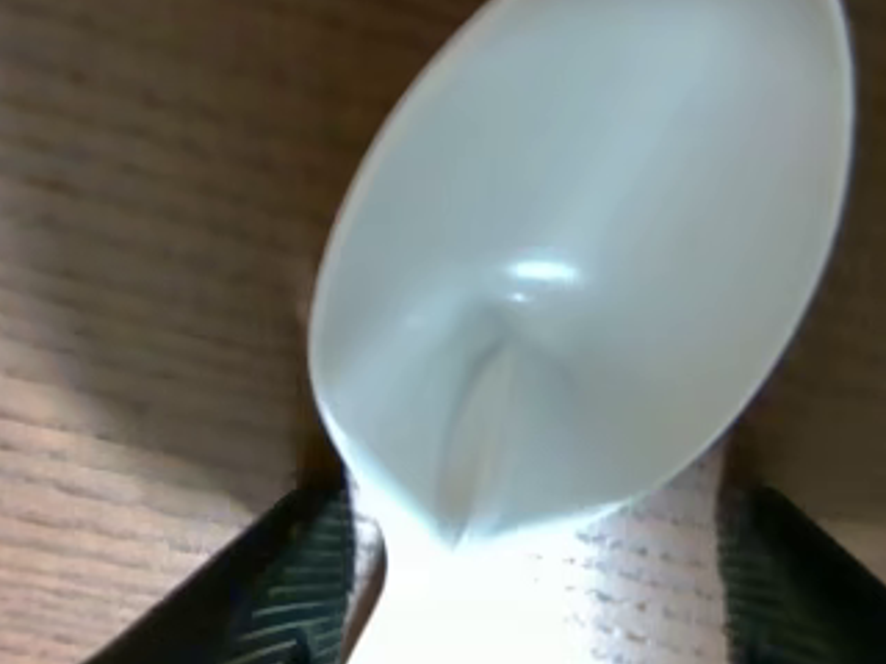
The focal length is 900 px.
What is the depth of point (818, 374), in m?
0.091
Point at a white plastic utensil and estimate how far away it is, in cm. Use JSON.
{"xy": [588, 225], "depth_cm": 7.6}
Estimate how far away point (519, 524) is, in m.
0.084
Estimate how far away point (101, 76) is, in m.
0.076
